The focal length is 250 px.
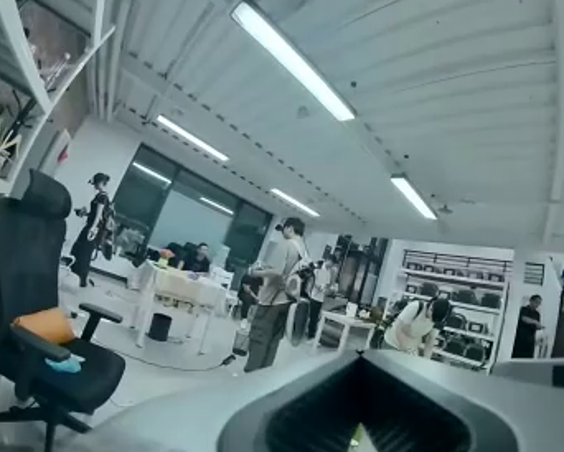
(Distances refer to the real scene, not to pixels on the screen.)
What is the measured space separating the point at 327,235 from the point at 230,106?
9.214ft

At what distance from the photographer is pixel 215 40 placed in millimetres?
2065

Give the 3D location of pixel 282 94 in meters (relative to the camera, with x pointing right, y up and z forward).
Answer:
(-0.040, 1.370, 2.467)

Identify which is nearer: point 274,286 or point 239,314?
point 274,286

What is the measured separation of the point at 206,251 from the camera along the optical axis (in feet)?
14.45

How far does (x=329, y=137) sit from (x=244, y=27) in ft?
5.62

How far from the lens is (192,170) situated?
14.376ft

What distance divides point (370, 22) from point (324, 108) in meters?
1.09

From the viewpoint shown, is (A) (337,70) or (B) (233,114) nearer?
(A) (337,70)

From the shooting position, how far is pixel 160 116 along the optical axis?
10.541 ft

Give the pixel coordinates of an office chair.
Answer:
(50, 357)

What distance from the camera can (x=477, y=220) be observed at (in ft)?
9.95

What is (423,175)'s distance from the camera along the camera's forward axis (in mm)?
2725

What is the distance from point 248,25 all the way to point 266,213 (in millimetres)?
3653

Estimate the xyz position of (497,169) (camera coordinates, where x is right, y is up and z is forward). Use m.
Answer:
(2.243, 0.629, 1.956)

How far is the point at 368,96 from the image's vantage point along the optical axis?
1990 mm

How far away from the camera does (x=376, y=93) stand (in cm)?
190.8

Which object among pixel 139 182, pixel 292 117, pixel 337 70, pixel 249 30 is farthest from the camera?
pixel 139 182
